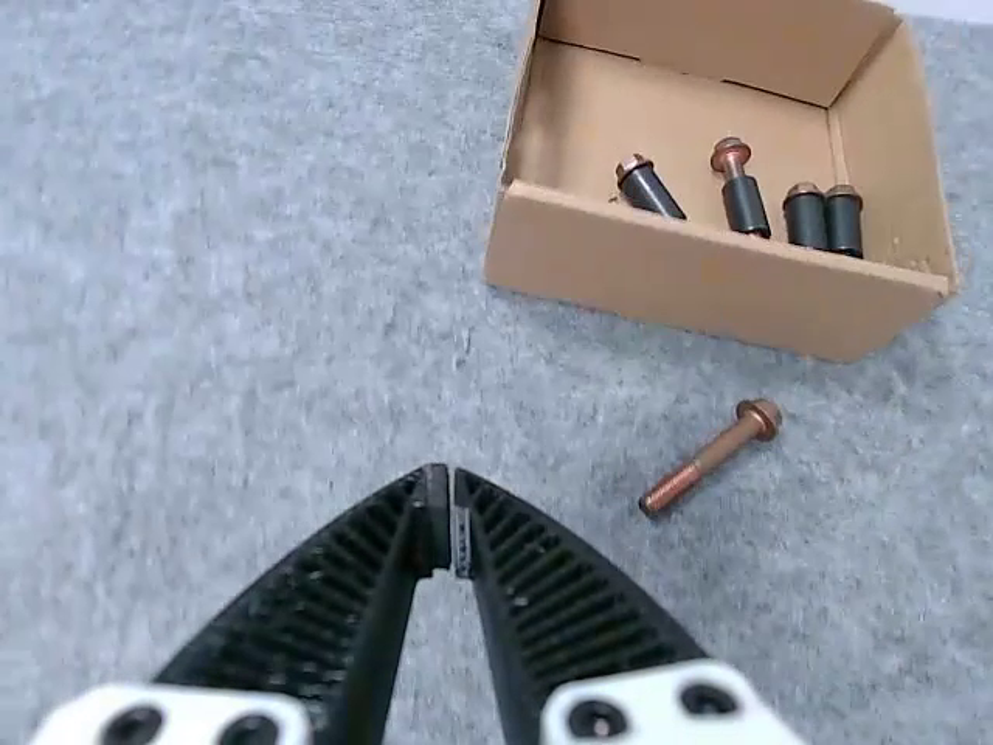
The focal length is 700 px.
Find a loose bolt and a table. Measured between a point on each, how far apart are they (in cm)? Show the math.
Loose bolt: pixel (712, 457), depth ≈ 27.0 cm
Table: pixel (235, 233), depth ≈ 31.1 cm
Gap across the image ≈ 21.7 cm
Depth gap = 31.1 − 27.0 = 4.1 cm
Distance = √(gap across the image² + depth gap²) = √(21.7² + 4.1²) = 22.1 cm
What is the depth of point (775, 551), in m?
0.27
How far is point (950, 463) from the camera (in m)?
0.28
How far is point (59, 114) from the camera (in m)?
0.34
